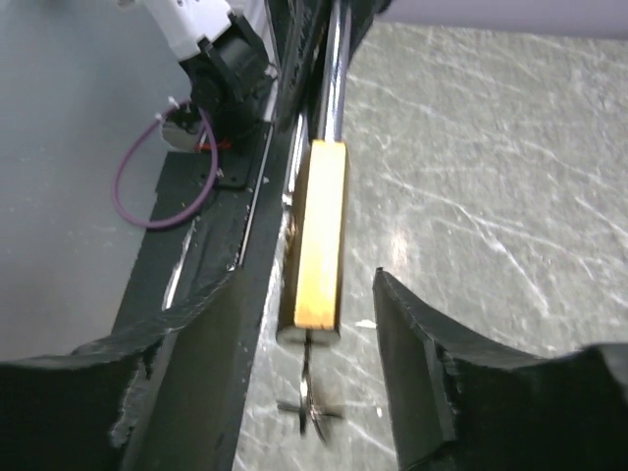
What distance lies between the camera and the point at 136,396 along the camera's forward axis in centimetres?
6.5

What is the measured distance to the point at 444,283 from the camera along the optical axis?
437 mm

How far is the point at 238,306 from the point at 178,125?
456 mm

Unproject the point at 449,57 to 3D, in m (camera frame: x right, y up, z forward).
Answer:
(0.201, 0.274, 0.598)

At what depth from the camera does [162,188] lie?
48.9 centimetres

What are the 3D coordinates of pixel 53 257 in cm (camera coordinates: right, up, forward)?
(-31.5, -2.9, 45.0)

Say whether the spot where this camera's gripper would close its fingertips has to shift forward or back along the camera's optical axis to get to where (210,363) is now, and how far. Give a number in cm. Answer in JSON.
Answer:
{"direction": "back", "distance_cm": 4.4}

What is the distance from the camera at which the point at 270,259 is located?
0.455 meters

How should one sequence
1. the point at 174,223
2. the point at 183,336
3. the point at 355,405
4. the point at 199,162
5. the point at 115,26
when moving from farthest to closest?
the point at 115,26, the point at 199,162, the point at 174,223, the point at 355,405, the point at 183,336

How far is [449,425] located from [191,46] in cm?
42.3

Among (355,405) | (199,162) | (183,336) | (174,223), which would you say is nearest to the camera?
(183,336)

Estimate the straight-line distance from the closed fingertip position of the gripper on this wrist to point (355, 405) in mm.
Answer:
282

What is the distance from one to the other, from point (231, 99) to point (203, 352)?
38.3 cm

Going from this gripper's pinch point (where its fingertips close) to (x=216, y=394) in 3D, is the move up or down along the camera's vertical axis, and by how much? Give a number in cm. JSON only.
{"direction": "down", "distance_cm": 2.8}

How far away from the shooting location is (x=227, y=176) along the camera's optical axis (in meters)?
0.493

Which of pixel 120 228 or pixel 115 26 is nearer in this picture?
pixel 120 228

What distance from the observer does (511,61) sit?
1.945 feet

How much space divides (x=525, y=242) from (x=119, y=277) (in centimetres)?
47.7

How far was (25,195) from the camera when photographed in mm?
488

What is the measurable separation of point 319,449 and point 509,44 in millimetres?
640

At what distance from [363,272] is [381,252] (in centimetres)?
3.3

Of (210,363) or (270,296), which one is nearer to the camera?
(210,363)

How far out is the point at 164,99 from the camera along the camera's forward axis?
21.93 inches

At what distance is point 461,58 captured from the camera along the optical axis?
59.6 cm

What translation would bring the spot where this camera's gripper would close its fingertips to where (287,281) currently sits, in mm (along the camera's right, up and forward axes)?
(-3, 7, -58)

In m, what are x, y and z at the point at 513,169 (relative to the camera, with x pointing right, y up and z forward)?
(0.253, 0.084, 0.505)

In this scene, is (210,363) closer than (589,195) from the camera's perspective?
Yes
